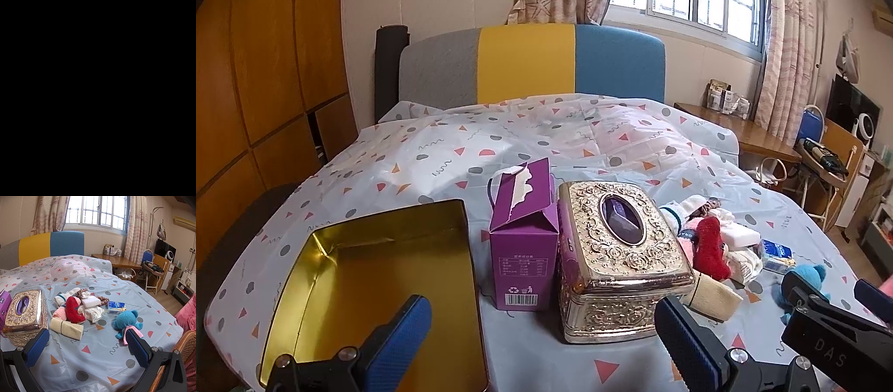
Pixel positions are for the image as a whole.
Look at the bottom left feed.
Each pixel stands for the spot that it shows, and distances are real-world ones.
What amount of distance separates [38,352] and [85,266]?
0.673 m

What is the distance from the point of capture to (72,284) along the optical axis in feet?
1.566

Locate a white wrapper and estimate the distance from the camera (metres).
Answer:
(93, 312), 0.322 metres

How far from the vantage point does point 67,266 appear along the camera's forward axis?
601mm

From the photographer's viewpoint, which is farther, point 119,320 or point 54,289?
point 54,289

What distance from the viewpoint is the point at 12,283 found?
16.97 inches

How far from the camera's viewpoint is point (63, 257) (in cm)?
78.1

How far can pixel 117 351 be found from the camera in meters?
0.232

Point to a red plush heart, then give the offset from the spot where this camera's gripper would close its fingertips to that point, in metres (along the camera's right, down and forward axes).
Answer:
(74, 310), offset (-0.061, 0.007, 0.160)

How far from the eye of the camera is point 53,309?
13.41 inches

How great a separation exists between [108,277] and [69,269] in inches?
11.22

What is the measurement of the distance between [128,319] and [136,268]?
0.965 meters

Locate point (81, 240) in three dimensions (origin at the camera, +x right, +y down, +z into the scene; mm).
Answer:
(-172, -620, 924)

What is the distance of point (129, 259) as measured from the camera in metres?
1.405

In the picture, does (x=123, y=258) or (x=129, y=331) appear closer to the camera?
(x=129, y=331)

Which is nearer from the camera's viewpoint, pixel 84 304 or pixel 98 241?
pixel 84 304

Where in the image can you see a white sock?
(65, 296)

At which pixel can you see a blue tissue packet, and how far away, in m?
(116, 307), 0.367 m

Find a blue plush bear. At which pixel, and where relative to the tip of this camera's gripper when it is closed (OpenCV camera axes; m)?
(127, 321), offset (0.108, 0.038, 0.149)

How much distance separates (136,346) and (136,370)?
0.666ft

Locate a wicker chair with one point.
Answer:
[185,348]

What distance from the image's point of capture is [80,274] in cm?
54.7

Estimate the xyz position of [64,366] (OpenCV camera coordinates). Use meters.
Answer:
(-0.082, 0.185, 0.171)
